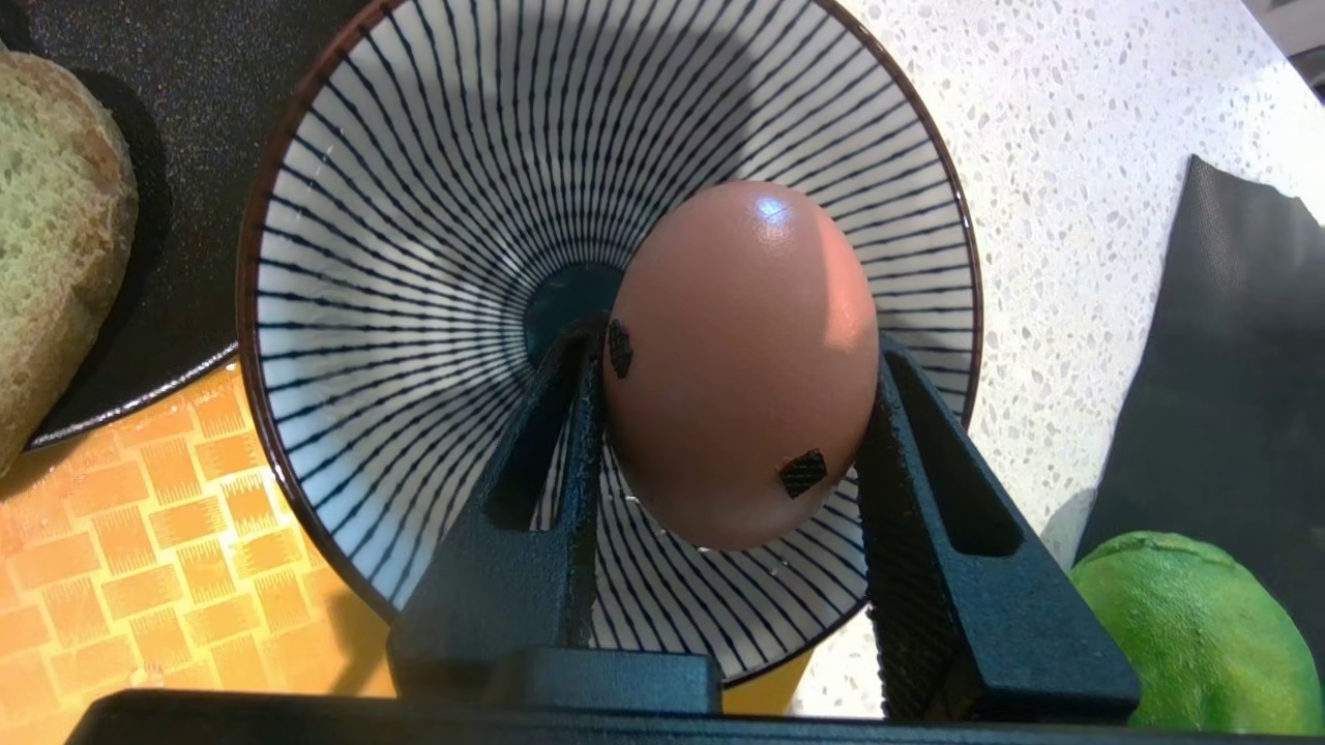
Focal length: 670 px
> So if the lime seen at column 1207, row 637 were to go to where the blue-and-white striped bowl seen at column 508, row 125 is, what's that move in the camera's left/right, up/down and forward/back?
left: 6.5 inches, up: 4.3 inches, back: 2.2 inches
> In the image, is the egg up or down from the lime?
up
> Quick one: the egg wider than 0.8 inches? True or false?
true
> which direction does the egg need to be dragged to reach the lime, right or left?
right
> If the gripper picked up the lime, would it bring it closer to the camera or farther from the camera to place it at the egg?
closer
